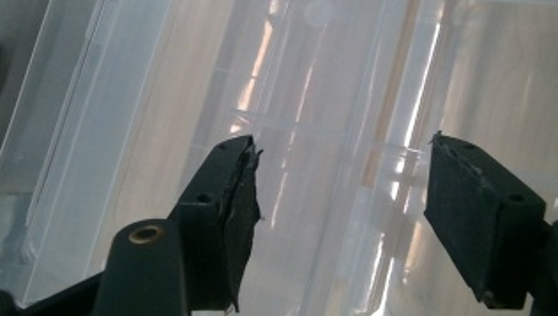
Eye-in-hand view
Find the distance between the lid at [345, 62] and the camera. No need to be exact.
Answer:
13 in
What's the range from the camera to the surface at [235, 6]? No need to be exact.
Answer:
15 in
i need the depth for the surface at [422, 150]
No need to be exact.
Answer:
11 in
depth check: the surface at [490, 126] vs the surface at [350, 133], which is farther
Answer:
the surface at [350, 133]
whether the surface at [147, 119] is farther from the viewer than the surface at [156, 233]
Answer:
yes
